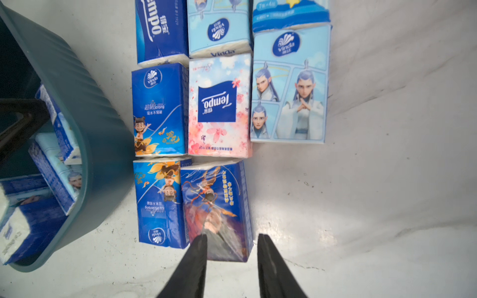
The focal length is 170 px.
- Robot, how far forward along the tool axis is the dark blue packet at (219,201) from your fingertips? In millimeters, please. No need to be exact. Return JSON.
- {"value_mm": 38}
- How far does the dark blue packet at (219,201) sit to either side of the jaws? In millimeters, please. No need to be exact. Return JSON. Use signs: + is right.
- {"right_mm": -11}
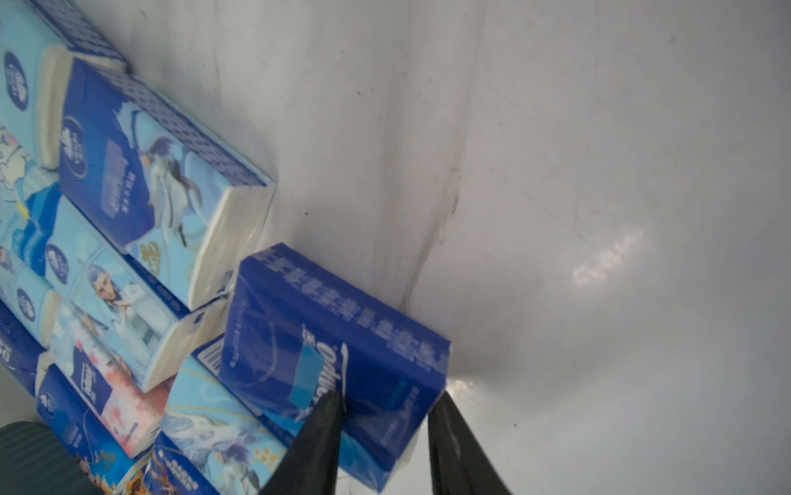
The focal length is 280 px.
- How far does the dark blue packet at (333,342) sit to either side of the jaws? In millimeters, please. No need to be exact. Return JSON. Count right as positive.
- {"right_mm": -16}
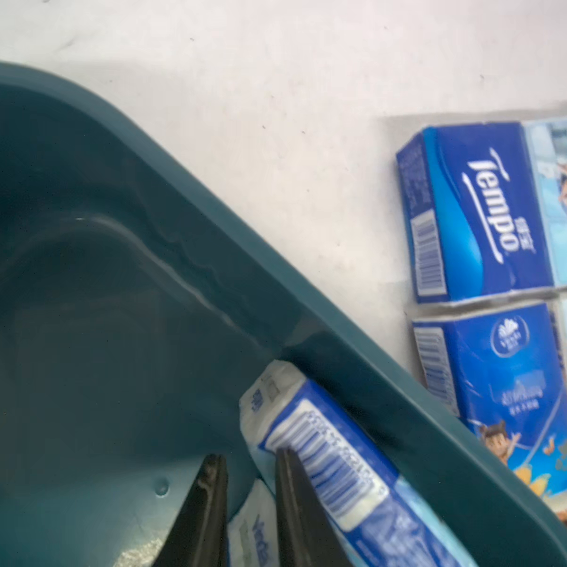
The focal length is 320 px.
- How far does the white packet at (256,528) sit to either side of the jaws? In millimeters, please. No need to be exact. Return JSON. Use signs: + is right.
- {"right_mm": 5}
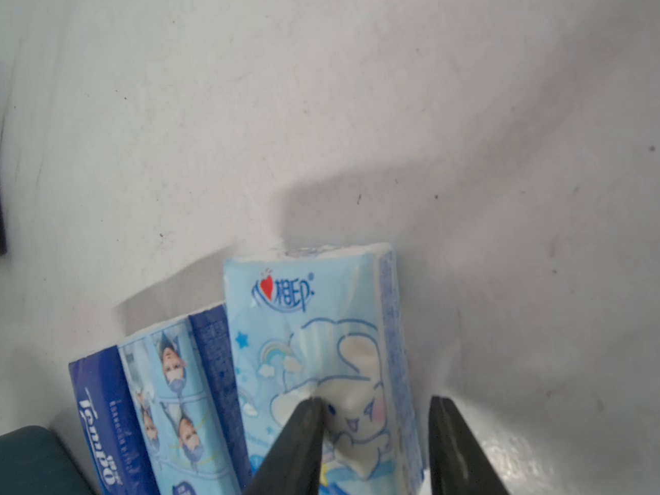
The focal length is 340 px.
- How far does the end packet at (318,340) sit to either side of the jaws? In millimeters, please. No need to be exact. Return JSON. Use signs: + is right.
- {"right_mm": -15}
